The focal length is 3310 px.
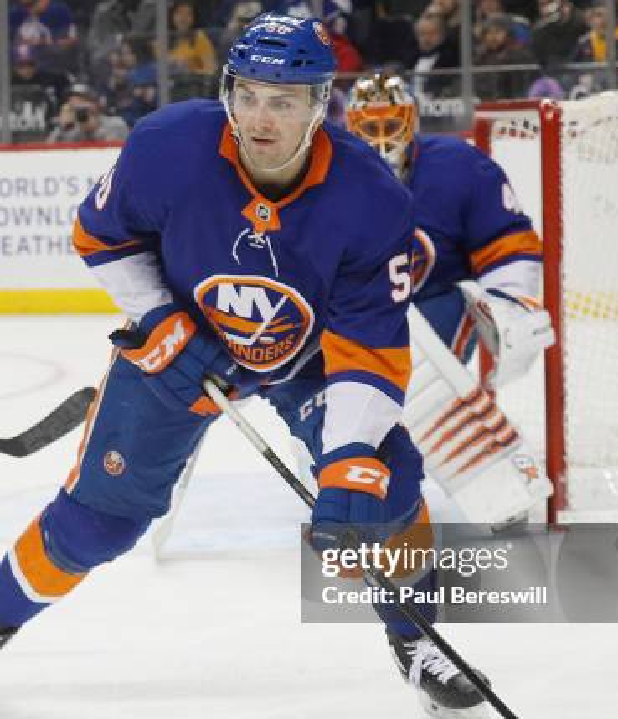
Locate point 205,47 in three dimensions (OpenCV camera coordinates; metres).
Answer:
(-0.51, -1.54, 16.36)

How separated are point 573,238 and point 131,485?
13.5 ft

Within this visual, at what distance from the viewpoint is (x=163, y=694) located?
518cm

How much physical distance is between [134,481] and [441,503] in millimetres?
3175

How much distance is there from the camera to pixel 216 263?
4509mm

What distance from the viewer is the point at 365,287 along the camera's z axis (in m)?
4.42

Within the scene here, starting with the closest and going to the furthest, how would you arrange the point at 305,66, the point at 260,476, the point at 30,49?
the point at 305,66 < the point at 260,476 < the point at 30,49

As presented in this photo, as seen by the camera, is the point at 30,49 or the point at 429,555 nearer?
the point at 429,555

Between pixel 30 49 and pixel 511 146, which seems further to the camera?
pixel 30 49

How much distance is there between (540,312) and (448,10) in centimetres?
939

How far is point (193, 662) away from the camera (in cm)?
550

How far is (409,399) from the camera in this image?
22.8 ft

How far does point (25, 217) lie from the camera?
15468 millimetres

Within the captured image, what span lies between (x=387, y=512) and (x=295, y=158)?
2.14ft

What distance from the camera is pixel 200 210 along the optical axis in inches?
174

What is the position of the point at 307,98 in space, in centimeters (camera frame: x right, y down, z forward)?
(0, -34, 427)

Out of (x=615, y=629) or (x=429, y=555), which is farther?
(x=615, y=629)

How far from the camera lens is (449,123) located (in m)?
15.3

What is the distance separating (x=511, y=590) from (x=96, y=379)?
17.7 feet

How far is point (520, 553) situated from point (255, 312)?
7.65ft

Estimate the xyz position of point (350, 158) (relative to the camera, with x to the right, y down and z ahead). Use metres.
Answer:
(0.06, -0.27, 4.47)

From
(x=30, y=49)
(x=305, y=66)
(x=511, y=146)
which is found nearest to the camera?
(x=305, y=66)

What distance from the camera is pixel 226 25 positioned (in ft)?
55.2
